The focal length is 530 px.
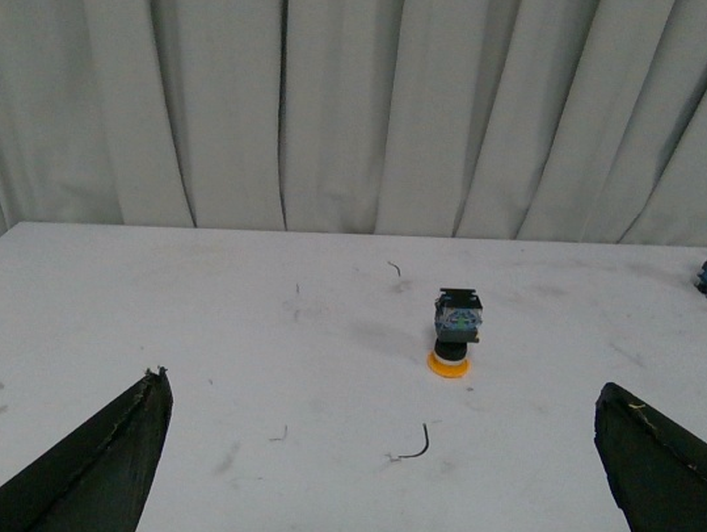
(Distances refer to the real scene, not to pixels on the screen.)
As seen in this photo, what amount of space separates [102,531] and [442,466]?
1.170 feet

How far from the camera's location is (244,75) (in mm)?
568

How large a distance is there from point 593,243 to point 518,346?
0.280 m

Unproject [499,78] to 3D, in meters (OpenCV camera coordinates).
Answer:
(0.160, -0.207, 0.584)

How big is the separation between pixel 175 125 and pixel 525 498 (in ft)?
1.729

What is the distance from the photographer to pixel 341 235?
2.319 ft

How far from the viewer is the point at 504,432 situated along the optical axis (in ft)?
1.418

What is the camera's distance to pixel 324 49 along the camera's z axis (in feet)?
1.818

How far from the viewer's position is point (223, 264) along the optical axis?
2.057 ft

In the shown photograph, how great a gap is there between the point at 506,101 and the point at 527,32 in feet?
0.242

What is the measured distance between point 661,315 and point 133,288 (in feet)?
1.932

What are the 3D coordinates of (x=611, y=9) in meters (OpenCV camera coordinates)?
(0.259, -0.257, 0.534)

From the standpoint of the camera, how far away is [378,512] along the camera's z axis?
36.0 cm

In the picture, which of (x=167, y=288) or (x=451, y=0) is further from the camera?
(x=167, y=288)

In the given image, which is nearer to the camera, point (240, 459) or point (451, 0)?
point (240, 459)

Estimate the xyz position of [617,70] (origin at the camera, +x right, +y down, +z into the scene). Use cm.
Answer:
(28.0, -20.8, 56.6)

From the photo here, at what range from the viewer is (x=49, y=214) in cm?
69.1

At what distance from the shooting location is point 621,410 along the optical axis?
3.73 inches

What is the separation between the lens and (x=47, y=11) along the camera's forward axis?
53.2 centimetres

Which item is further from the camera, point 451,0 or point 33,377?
point 451,0

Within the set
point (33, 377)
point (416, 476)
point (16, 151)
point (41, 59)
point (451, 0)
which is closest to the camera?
point (416, 476)

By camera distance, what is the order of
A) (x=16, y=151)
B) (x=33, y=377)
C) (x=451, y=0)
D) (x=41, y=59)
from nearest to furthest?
(x=33, y=377) < (x=451, y=0) < (x=41, y=59) < (x=16, y=151)

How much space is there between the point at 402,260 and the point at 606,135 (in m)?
0.275
